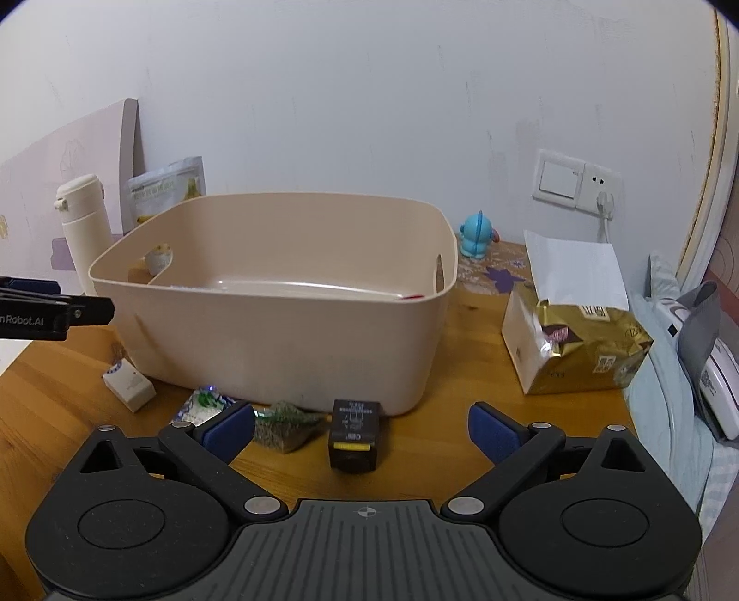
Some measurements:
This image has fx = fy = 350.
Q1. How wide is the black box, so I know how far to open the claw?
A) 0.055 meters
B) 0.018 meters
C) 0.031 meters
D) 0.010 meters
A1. C) 0.031 meters

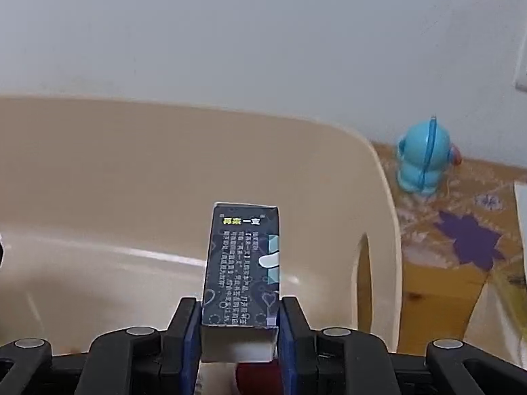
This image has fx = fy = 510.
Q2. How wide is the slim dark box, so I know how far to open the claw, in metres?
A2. 0.020 meters

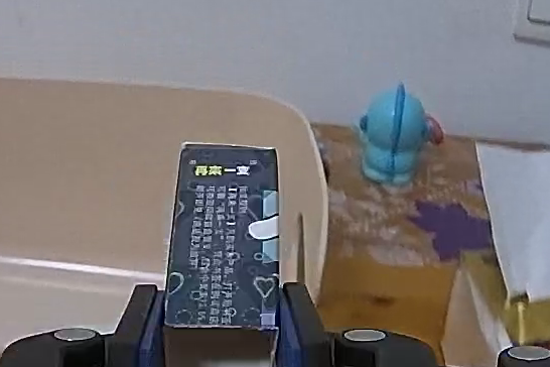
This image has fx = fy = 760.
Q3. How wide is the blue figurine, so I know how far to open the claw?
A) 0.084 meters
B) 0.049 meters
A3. B) 0.049 meters

